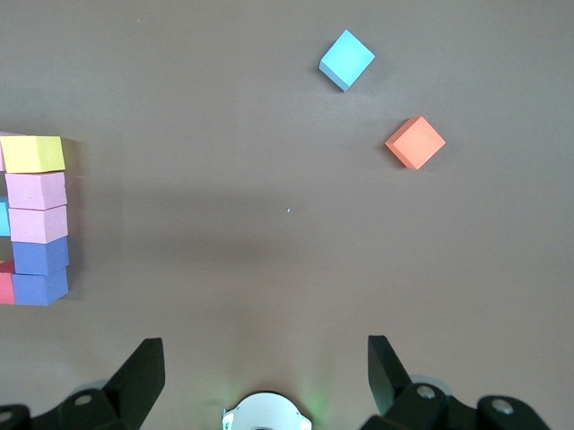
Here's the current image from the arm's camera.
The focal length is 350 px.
Which way the orange cube at (415, 142) moves to reach the yellow block at (29, 154), left or right in the image: left.
With respect to the pale pink block at (32, 226), the light blue cube at (347, 58) is positioned to the right in the frame.
Considering only the image's vertical axis, the way the light blue cube at (347, 58) lies from the orange cube at (415, 142) is up.
Vertical direction in the photo, the yellow block at (29, 154) to the light blue cube at (347, 58): up.
Considering only the image's vertical axis, the way the pale pink block at (32, 226) lies from the orange cube at (415, 142) is down.
